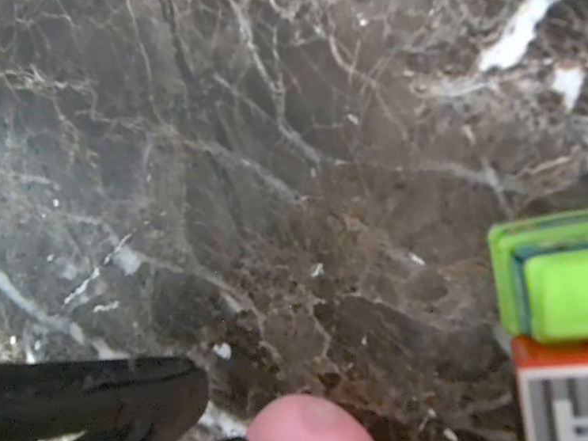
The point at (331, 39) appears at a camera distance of 12 centimeters.
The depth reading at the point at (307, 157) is 12 centimeters.
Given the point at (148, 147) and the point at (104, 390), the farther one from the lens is the point at (148, 147).
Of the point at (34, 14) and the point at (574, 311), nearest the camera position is the point at (574, 311).
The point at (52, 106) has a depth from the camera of 15 centimeters.
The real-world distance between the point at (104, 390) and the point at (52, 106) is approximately 9 centimeters.
